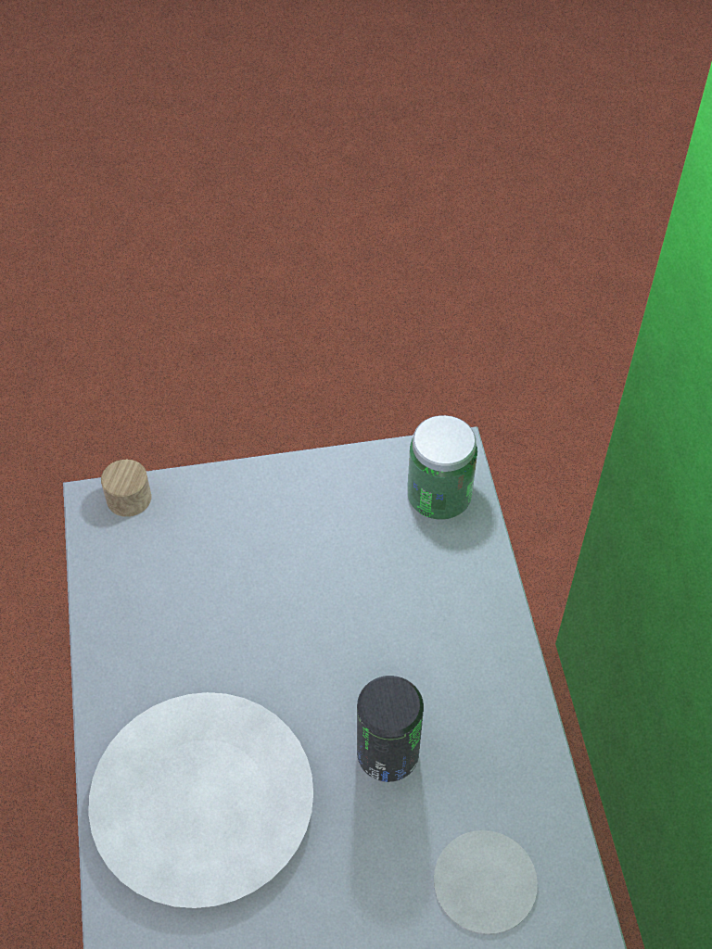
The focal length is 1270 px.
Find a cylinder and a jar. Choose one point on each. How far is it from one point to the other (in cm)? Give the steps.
Cylinder: pixel (126, 487), depth ≈ 150.0 cm
Jar: pixel (441, 467), depth ≈ 144.1 cm
Gap across the image ≈ 36.9 cm
Depth gap = 150.0 - 144.1 = 5.9 cm
Straight-line distance = sqrt(gap across the image^2 + depth gap^2) = sqrt(36.9^2 + 5.9^2) = 37.4 cm
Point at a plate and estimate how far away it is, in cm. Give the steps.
Position in the image: (200, 800)
Opposite edges: (120, 880), (280, 720)
Span in the image = sqrt((280 - 120)^2 + (880 - 720)^2) = 226 px
Actual span ≈ 22.8 cm
Depth = focal length * actual span / span in the image = 1270 * 22.8 / 226 = 128.1 cm
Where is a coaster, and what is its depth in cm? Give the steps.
Position in the image: (485, 882)
Opposite edges: (448, 844), (522, 919)
Span in the image = sqrt((522 - 448)^2 + (919 - 844)^2) = 105 px
Actual span ≈ 10.2 cm
Depth = focal length * actual span / span in the image = 1270 * 10.2 / 105 = 123.4 cm
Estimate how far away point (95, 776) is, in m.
1.321
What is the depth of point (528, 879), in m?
1.271
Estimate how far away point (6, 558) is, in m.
2.273
